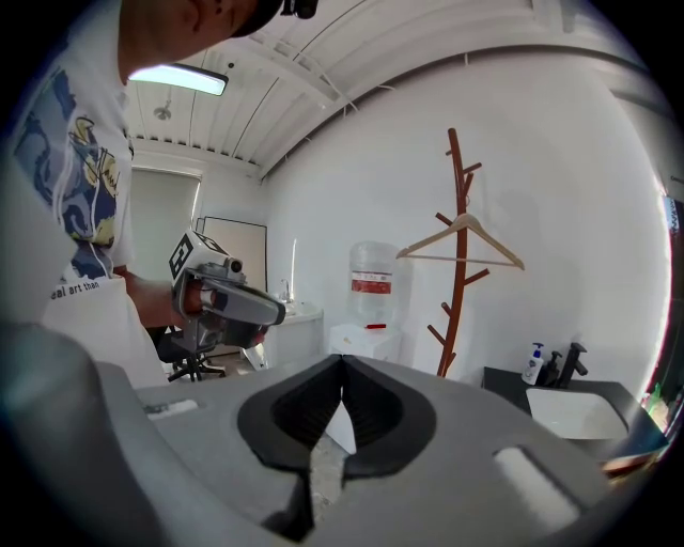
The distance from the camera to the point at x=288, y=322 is 1.15 m.
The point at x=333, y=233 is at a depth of 1.27 m.
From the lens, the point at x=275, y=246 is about 2.07 m away.
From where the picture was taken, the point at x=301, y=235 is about 1.59 m away.
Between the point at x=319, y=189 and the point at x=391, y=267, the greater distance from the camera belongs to the point at x=319, y=189.
